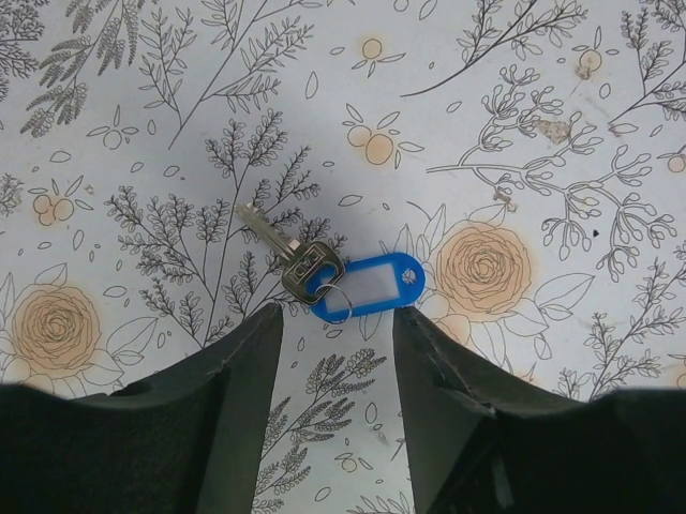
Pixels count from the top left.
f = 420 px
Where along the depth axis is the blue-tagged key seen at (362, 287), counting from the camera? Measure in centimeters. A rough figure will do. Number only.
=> 17
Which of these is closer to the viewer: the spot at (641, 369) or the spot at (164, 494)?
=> spot at (164, 494)
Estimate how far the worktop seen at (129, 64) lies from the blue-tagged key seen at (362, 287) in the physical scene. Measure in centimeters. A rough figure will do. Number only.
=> 14
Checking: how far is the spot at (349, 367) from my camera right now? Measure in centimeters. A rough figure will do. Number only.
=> 17
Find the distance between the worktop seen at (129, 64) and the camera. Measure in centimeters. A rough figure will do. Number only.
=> 18
